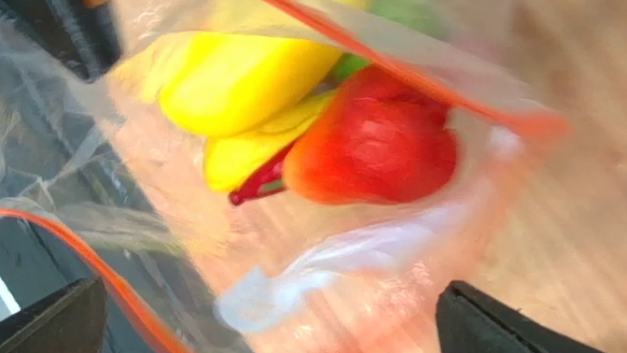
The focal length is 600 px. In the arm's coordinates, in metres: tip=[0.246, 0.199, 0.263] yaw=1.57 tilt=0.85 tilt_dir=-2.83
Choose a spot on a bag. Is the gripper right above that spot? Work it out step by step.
Bag: pixel (283, 64)
Spot straight below the gripper: (403, 221)
Error right in the picture ≈ -0.042 m
Error up in the picture ≈ 0.082 m
Picture right, in the arm's axes = (cos(yaw), sin(yaw)) = (cos(1.57), sin(1.57)) = (0.001, 1.000)
Picture up, in the arm's axes = (-sin(yaw), cos(yaw)) = (-1.000, 0.001)
Move = error right × picture right + error up × picture up = -0.042 × (0.001, 1.000) + 0.082 × (-1.000, 0.001) = (-0.082, -0.042) m
Goal = tip + move = (0.246, 0.199) + (-0.082, -0.042) = (0.164, 0.157) m
Length of the move = √((-0.082)² + (-0.042)²) = 0.092 m
Lined up (within 0.02 m)? 0.092 ≥ 0.02, so no
